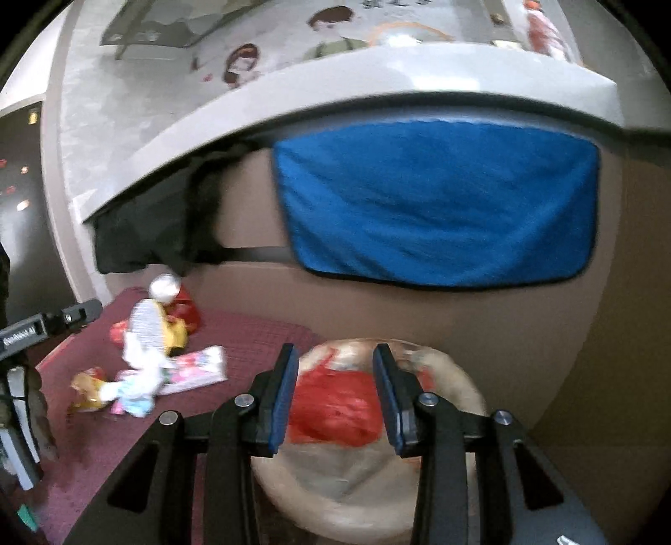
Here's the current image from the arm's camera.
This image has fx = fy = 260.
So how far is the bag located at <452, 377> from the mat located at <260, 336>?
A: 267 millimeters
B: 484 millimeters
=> A
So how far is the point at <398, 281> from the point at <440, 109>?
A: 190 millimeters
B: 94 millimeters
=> A
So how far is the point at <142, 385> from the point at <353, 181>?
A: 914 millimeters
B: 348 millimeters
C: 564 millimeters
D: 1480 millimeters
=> B
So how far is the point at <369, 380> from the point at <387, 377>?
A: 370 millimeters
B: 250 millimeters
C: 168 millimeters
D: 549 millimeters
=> C
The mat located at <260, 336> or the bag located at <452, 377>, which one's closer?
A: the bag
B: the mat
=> A
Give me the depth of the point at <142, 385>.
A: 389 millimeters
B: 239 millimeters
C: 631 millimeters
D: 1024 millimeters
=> B
